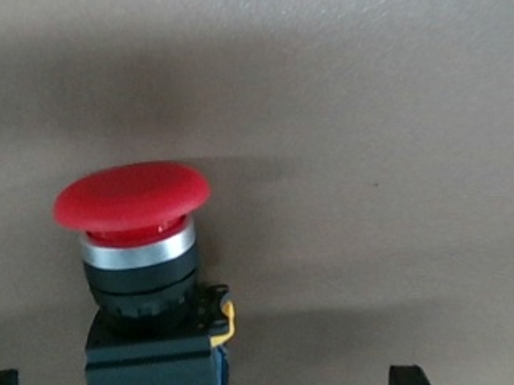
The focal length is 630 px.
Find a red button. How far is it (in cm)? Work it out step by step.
Position in the image: (130, 206)
Edge pixels: (56, 218), (209, 192)
Span in pixels = √((209 - 56)² + (218 - 192)²) = 155 px
Physical span ≈ 3.9 cm
Depth = focal length · physical span / span in pixels = 630 · 3.9 / 155 = 15.9 cm
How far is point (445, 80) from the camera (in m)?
0.173
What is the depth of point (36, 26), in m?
0.168
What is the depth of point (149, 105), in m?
0.174
